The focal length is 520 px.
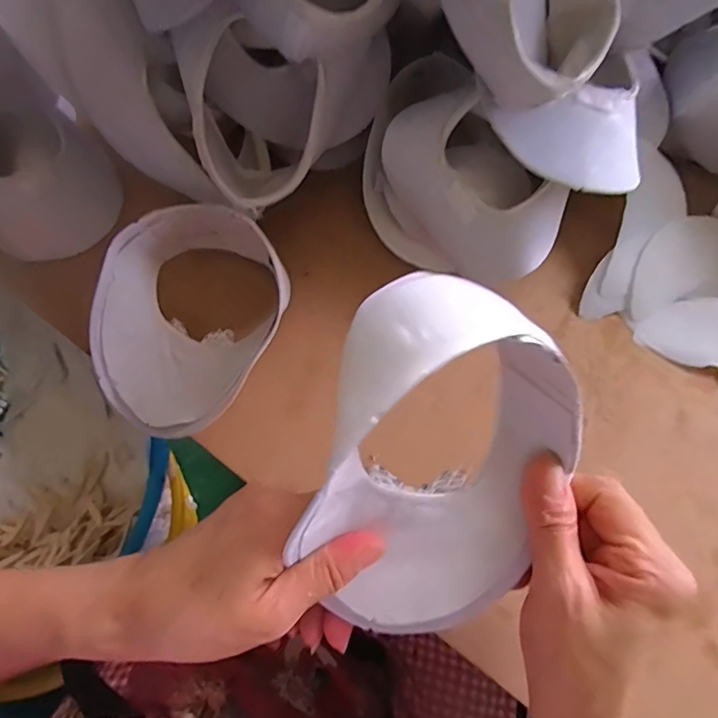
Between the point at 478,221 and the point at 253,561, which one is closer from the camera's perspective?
the point at 253,561

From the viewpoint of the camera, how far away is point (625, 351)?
0.359 metres

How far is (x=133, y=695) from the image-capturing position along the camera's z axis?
0.375 m

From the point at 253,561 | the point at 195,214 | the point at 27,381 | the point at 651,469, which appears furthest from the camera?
the point at 27,381

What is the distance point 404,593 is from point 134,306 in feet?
0.800

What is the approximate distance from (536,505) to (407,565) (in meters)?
0.064

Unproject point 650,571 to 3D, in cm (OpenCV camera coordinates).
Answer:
(11.5, 8.4, 20.5)

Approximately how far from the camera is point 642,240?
1.200ft

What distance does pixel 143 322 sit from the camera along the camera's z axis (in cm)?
34.3

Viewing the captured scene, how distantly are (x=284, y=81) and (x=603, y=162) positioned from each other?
8.62 inches

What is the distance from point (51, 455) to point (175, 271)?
76.4 cm

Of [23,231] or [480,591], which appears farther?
[23,231]

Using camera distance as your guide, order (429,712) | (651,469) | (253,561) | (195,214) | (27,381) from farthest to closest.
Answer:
(27,381), (429,712), (195,214), (651,469), (253,561)

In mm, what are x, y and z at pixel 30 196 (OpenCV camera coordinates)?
(-257, -127, 405)

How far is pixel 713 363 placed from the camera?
0.348 m

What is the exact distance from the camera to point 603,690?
0.202 meters

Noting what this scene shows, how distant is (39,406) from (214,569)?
3.017 feet

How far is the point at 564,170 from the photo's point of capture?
1.007 feet

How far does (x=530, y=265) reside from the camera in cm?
33.8

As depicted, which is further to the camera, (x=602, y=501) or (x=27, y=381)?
(x=27, y=381)

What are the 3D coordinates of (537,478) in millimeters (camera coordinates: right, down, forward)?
(81, 54, 236)

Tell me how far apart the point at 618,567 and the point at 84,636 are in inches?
8.69

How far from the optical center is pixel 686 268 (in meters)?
0.368
